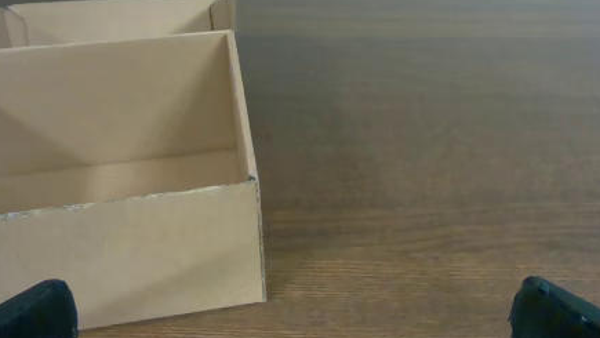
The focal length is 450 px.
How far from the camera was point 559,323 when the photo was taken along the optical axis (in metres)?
0.081

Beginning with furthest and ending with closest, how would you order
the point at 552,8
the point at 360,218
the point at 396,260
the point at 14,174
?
the point at 552,8
the point at 14,174
the point at 360,218
the point at 396,260

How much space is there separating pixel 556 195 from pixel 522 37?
0.235 m

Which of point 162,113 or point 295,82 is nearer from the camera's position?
point 162,113

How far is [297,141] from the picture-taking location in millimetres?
356

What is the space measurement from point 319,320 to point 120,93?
0.627ft

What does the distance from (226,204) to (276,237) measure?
0.343 ft

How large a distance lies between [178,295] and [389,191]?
0.526 feet

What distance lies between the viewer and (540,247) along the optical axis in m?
0.287

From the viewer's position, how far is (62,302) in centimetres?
9.3

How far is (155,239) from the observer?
0.198 metres

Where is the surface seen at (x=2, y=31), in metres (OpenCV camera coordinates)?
(-0.246, -0.114, 0.359)

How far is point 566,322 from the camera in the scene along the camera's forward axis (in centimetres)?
7.9

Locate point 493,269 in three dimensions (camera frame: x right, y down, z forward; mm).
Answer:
(117, 61, 275)

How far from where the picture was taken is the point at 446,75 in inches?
16.72

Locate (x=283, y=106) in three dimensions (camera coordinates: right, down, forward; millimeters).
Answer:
(-14, -54, 387)

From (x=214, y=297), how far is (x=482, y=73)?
329 millimetres

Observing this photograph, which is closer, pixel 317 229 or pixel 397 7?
pixel 317 229

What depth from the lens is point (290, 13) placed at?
51.5 cm

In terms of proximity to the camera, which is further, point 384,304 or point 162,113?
point 162,113

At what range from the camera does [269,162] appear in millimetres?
339

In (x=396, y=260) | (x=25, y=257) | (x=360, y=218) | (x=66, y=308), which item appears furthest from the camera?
(x=360, y=218)

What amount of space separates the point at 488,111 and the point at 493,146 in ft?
0.158
